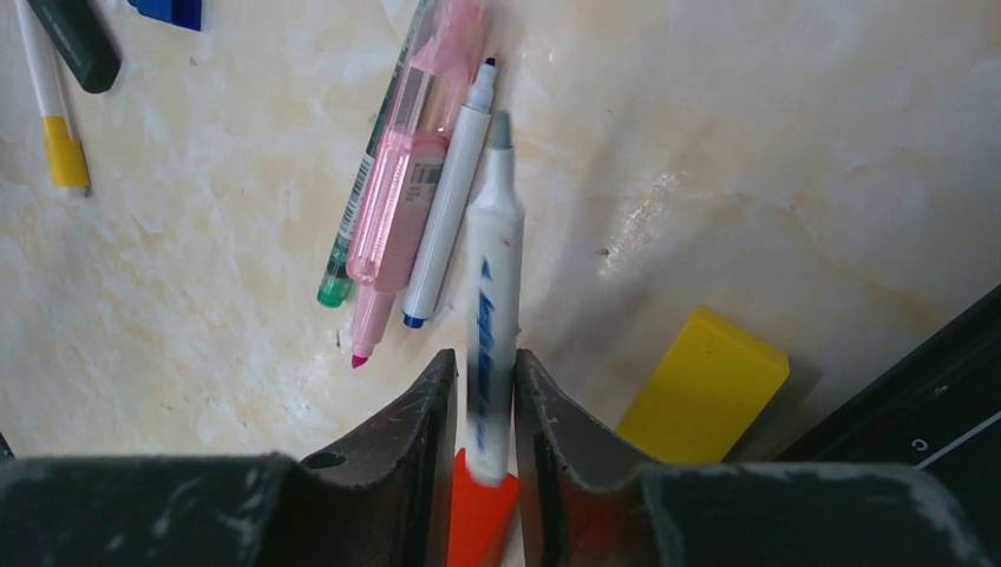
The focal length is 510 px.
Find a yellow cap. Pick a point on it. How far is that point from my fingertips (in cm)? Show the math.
Where the fingertips would meet: at (487, 357), depth ≈ 14.9 cm
Yellow cap: at (64, 150), depth ≈ 25.6 cm
Ahead = object depth − fingertip depth = 25.6 − 14.9 = 10.7 cm
Right of the fingertips ≈ -21.8 cm
Down from the fingertips ≈ -9.0 cm
Straight-line distance = √(ahead² + right² + down²) = √(10.7² + (-21.8)² + (-9.0)²) = 25.9 cm
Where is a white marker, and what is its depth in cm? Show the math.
Location: (473, 115)
Edges: (412, 327), (492, 58)
Size in pixels = √((492 − 412)² + (327 − 58)²) = 281 px
Physical size ≈ 8.4 cm
Depth = focal length × physical size / size in pixels = 510 × 8.4 / 281 = 15.2 cm
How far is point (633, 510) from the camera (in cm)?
4.1
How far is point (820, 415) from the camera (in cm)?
12.1
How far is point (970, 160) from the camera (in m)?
0.100
